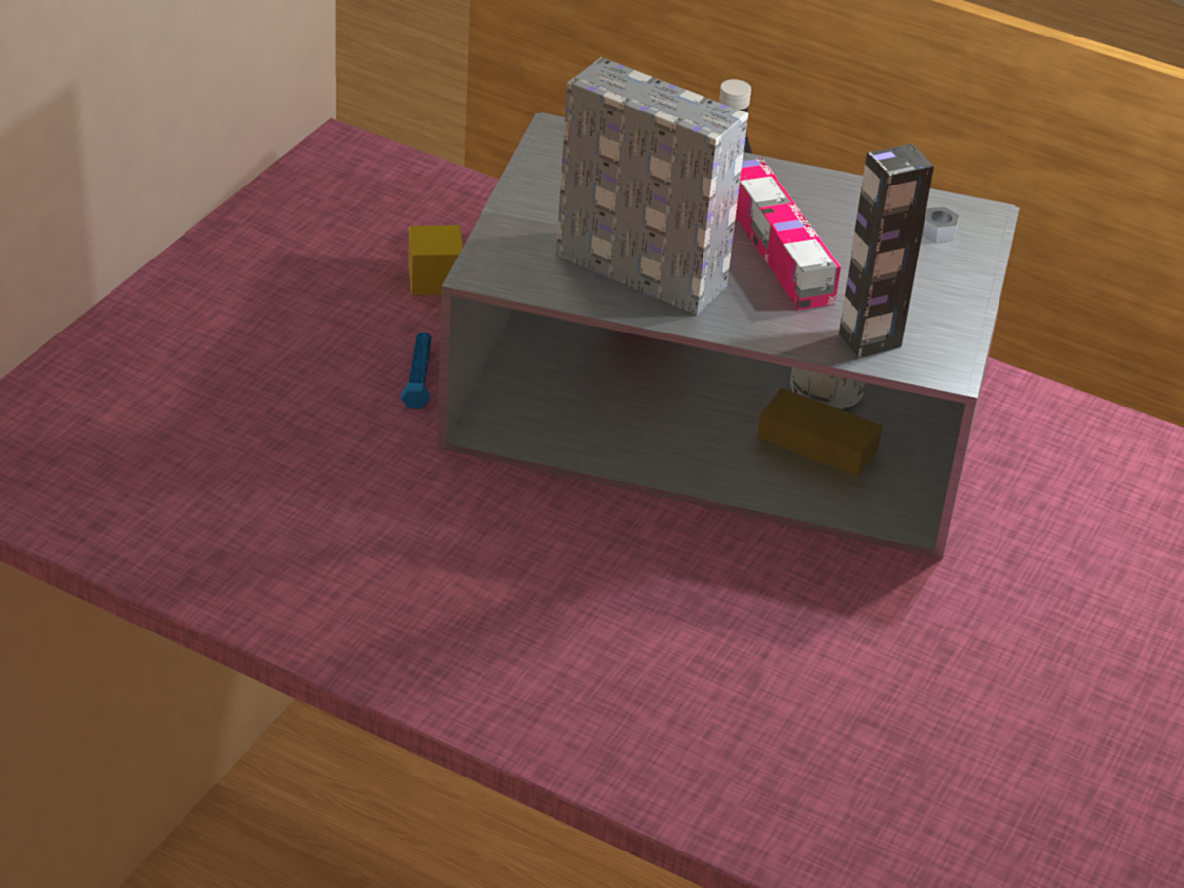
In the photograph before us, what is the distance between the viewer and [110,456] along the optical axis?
226.1 centimetres

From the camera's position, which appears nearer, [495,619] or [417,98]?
[495,619]

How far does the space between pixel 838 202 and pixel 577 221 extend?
0.947ft

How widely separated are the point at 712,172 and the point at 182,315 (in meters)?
0.65

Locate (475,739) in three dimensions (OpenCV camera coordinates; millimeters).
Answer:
(-98, 248, 2010)

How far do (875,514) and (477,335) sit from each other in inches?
16.61

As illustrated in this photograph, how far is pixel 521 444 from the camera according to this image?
7.540 ft

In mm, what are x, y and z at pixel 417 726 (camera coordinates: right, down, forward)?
(-147, 238, 2018)

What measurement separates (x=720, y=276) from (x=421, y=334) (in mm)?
368

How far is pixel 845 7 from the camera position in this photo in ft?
8.95

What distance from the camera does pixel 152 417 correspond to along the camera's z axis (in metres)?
2.31

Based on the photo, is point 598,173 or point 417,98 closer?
point 598,173

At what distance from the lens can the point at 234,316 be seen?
8.007 ft

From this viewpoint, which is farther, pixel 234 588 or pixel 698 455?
pixel 698 455

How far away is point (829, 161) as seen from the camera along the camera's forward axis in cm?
285.6

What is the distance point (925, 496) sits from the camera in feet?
7.47

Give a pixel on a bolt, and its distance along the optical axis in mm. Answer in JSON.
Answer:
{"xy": [418, 373], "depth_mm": 2356}

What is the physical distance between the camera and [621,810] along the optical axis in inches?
77.16

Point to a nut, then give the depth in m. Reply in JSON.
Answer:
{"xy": [940, 224], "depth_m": 2.275}
